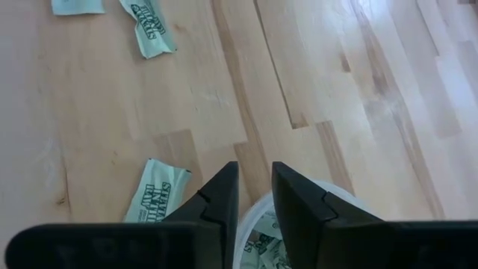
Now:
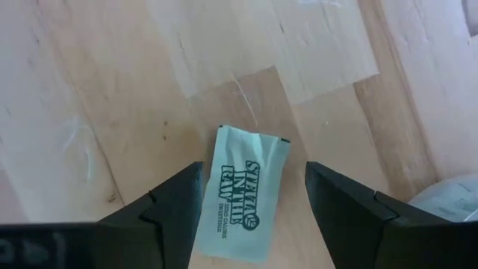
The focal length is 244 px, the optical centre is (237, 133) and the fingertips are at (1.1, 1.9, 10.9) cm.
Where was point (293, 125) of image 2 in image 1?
[195, 163]
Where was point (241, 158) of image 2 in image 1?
[160, 180]
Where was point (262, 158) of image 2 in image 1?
[173, 181]
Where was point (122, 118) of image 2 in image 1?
[85, 146]
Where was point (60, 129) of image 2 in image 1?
[37, 148]
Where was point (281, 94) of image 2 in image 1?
[191, 145]
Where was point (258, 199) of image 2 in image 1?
[167, 208]
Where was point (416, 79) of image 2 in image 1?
[267, 147]
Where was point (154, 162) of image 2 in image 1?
[101, 178]
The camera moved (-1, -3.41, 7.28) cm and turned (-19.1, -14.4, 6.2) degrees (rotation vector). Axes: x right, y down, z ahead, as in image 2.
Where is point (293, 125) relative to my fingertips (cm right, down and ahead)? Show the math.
Match in image 1: (195, 163)
Lens distortion: small
Corrected for the turn = (195, 163) rotated by (19.1, 14.4, -6.2) degrees = (256, 82)
Disparity in y = 82 - 125 = -43 px
Pixels from centre = 82 - 133 = -51 px
Depth = (focal length × move down - pixels from centre × move ahead) / disparity = (244 × (-3.41) - (-51) × 7.28) / (-43) = (-832.04 - (-371.28)) / (-43) = -460.76 / (-43) = 10.7 cm
Right of the camera = (x - centre x) × depth / focal length = (293 - 237) × 10.7 / 244 = 2.5 cm
Down from the camera = (y - centre y) × depth / focal length = (125 - 133) × 10.7 / 244 = -0.4 cm
Offset = (right, down, depth) - fingertips = (2.5, -0.4, 10.7) - (1.1, 1.9, 10.9) = (1.4, -2.3, -0.2) cm
Between the fingers? no
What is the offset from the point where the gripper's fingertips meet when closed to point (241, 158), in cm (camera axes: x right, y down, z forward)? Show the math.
Match in image 1: (160, 180)
Lens distortion: small
Corrected for the turn = (160, 180) rotated by (19.1, 14.4, -6.2) degrees = (225, 102)
Disparity in y = 102 - 158 = -56 px
Pixels from centre = 102 - 133 = -31 px
Depth = (focal length × move down - pixels from centre × move ahead) / disparity = (244 × (-3.41) - (-31) × 7.28) / (-56) = (-832.04 - (-225.68)) / (-56) = -606.36 / (-56) = 10.8 cm
Right of the camera = (x - centre x) × depth / focal length = (241 - 237) × 10.8 / 244 = 0.2 cm
Down from the camera = (y - centre y) × depth / focal length = (158 - 133) × 10.8 / 244 = 1.1 cm
Offset = (right, down, depth) - fingertips = (0.2, 1.1, 10.8) - (1.1, 1.9, 10.9) = (-0.9, -0.8, -0.1) cm
Between the fingers? yes
